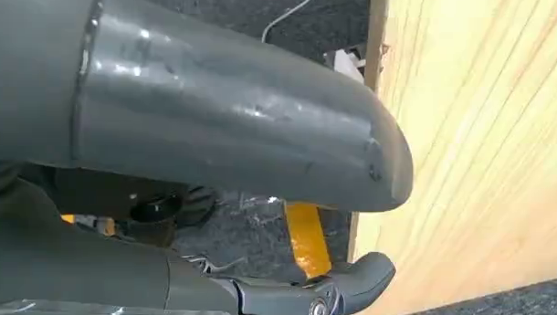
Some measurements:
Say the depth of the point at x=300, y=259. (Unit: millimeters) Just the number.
700

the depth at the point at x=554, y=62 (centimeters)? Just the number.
17.4

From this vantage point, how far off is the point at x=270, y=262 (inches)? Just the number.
27.7

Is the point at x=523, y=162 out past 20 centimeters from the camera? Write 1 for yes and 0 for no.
1

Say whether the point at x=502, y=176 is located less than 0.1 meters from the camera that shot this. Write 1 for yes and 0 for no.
0

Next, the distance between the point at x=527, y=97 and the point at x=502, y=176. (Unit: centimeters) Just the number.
8.7

